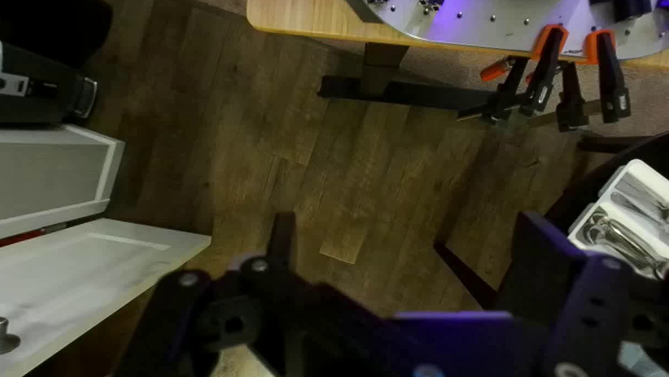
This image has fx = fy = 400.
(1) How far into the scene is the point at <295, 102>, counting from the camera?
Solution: The estimated depth of the point at <295, 102> from the camera is 1.40m.
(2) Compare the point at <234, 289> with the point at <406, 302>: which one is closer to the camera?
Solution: Of the point at <234, 289> and the point at <406, 302>, the lower depth value goes to the point at <234, 289>.
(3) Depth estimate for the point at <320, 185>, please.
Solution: From the viewpoint of this photo, the point at <320, 185> is 1.43m away.
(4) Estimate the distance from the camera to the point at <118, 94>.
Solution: The camera is separated from the point at <118, 94> by 1.42m.
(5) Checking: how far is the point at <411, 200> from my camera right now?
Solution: The z-distance from the camera to the point at <411, 200> is 1.43m.
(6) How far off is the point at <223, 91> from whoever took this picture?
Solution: From the viewpoint of this photo, the point at <223, 91> is 1.41m away.
